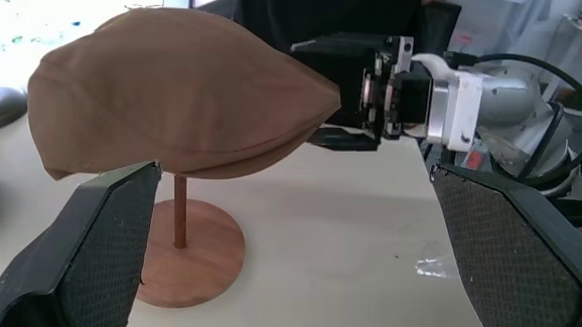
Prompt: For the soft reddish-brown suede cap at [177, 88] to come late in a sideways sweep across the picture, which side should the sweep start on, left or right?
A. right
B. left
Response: A

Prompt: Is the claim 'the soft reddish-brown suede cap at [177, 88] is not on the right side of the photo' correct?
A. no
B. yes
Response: B

